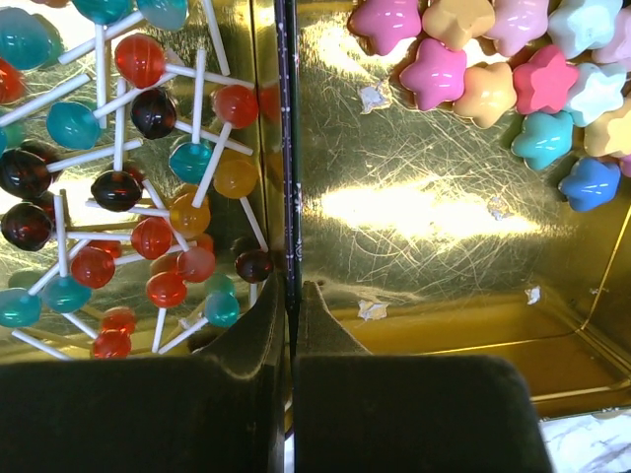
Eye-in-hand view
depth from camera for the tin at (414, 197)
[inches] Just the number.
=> 6.7
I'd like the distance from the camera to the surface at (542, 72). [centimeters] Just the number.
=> 13.8
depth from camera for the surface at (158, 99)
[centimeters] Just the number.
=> 12.5
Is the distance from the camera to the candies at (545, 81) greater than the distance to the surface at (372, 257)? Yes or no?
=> no
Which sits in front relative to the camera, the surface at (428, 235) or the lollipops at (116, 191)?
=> lollipops at (116, 191)
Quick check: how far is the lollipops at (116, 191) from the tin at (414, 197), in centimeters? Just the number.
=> 11.8
